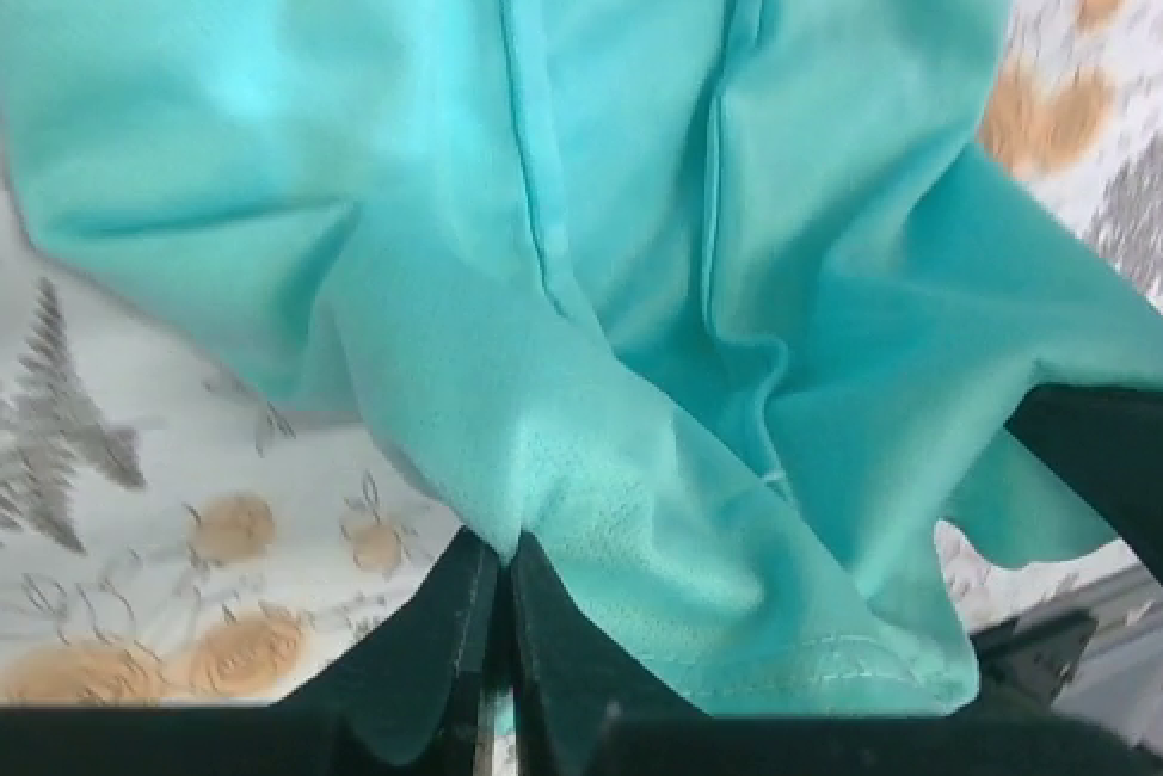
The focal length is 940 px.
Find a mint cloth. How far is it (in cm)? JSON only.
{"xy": [569, 168], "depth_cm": 20.9}
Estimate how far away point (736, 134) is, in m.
0.216
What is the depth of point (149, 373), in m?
0.188
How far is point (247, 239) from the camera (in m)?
0.172
